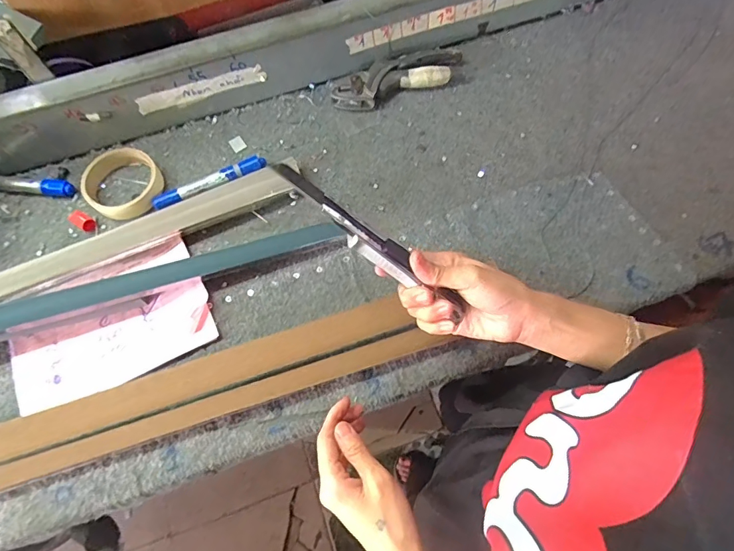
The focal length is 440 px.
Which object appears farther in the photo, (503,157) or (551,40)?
(551,40)

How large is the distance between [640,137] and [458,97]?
22.7 cm

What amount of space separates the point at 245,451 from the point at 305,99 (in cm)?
43.1

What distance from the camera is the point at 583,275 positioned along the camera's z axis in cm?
46.7

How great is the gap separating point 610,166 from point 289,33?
0.407 m

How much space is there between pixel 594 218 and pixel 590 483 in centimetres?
34.2

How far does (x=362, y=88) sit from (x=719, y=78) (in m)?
0.464

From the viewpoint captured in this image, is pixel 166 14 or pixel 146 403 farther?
pixel 166 14

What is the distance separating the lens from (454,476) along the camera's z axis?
44.9cm

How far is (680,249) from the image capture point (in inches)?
18.80

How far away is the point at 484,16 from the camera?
58.7 centimetres

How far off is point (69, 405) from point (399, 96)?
50.6cm

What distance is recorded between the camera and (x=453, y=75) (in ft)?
1.871

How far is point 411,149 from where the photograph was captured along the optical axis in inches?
21.43

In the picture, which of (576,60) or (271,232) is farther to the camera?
(576,60)

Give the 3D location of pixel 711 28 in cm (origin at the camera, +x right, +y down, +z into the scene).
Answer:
(46.8, -33.5, 59.5)

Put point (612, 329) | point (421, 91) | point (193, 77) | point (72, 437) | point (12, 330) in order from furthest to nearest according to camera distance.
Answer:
point (421, 91), point (193, 77), point (12, 330), point (72, 437), point (612, 329)

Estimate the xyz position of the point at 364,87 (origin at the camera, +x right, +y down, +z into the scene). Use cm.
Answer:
(-0.3, -23.5, 54.8)

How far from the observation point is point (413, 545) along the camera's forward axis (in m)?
0.321

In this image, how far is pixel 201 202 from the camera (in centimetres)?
49.6

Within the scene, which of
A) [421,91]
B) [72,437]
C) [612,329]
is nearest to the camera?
[612,329]

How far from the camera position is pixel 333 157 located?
53.8 cm

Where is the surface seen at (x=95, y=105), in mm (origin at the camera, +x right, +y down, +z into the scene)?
(-308, -193, 497)
